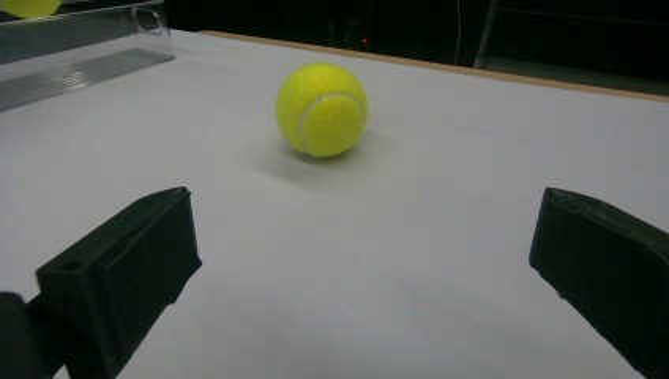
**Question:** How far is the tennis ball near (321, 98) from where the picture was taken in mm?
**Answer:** 220mm

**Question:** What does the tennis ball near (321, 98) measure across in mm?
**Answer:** 62mm

